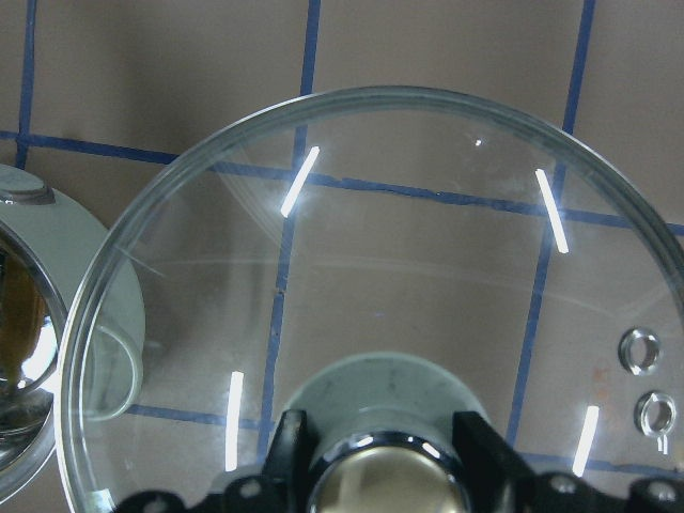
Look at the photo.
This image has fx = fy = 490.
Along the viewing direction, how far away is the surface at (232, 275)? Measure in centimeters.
43.5 centimeters
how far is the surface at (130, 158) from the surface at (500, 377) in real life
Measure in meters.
0.397 meters
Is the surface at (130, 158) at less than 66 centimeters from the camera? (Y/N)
Y
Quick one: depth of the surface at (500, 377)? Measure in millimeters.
472 millimeters
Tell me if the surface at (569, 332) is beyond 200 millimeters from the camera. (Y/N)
Y
